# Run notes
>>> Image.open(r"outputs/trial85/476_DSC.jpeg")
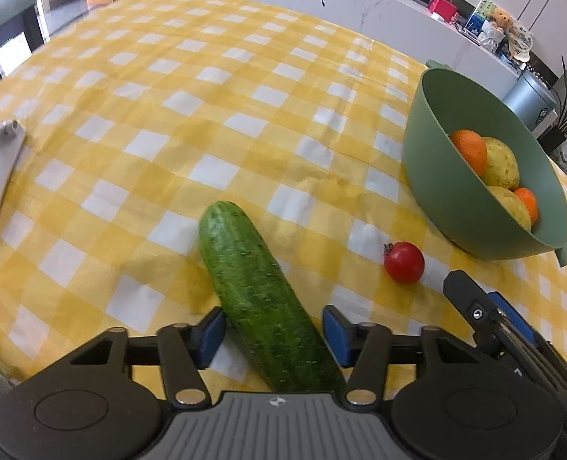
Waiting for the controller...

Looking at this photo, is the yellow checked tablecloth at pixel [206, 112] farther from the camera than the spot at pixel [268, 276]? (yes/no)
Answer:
Yes.
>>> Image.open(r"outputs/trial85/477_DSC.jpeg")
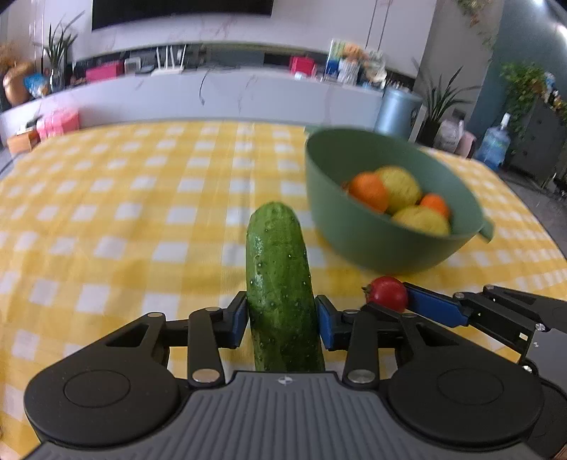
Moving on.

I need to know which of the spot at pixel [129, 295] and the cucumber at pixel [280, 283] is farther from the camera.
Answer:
The spot at pixel [129, 295].
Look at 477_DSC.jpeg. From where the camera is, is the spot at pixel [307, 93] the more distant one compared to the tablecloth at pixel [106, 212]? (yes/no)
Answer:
Yes.
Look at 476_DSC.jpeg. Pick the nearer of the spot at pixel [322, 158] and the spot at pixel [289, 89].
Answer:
The spot at pixel [322, 158].
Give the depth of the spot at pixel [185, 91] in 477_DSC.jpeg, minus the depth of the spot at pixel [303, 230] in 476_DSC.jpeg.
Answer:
112.7 cm.
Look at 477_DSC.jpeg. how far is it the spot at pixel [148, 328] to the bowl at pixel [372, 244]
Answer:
~16.6 cm.
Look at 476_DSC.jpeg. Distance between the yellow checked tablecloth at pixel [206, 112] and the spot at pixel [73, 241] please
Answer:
~15.1 cm.
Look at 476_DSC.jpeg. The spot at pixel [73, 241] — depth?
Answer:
~16.0 cm.
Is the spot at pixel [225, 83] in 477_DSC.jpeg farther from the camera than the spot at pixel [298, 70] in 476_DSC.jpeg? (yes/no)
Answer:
Yes.
